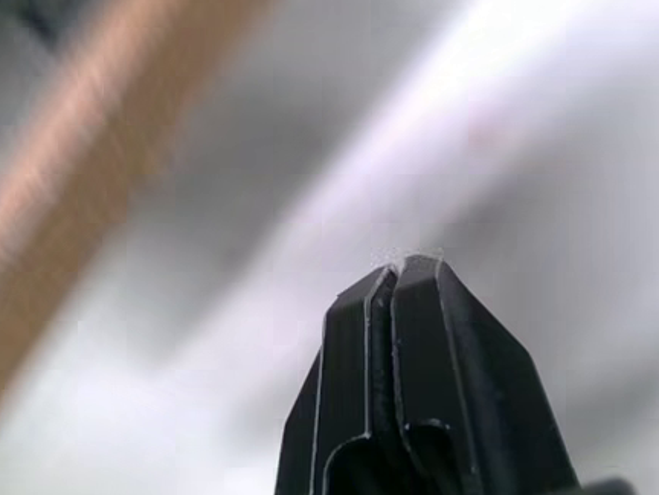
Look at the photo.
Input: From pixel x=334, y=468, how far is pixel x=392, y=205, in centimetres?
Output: 11.0 centimetres.
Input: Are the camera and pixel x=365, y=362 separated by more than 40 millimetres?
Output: Yep.
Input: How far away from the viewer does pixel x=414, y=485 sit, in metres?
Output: 0.065 metres.
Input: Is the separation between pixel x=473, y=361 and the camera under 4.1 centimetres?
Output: Nope.
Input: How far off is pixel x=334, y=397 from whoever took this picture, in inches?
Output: 2.9 inches.
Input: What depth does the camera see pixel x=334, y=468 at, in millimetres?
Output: 66 millimetres.
